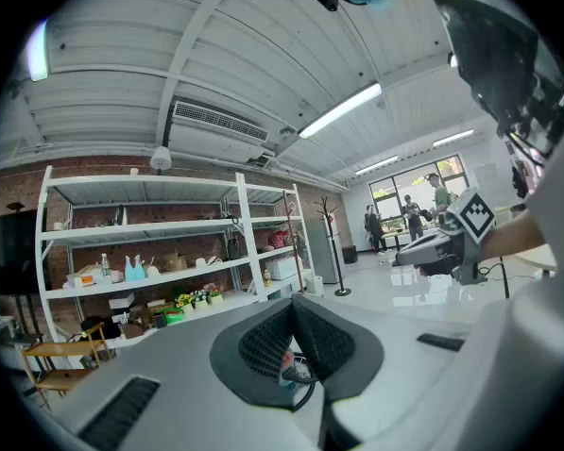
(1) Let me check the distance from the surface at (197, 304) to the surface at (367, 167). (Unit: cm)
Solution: 448.2 cm.
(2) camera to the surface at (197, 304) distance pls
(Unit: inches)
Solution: 48.5 in.
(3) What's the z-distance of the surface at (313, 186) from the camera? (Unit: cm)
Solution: 409.3 cm.
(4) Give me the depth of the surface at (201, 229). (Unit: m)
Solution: 1.535 m.
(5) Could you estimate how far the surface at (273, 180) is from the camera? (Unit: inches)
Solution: 115.6 in.
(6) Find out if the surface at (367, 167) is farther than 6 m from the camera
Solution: No.
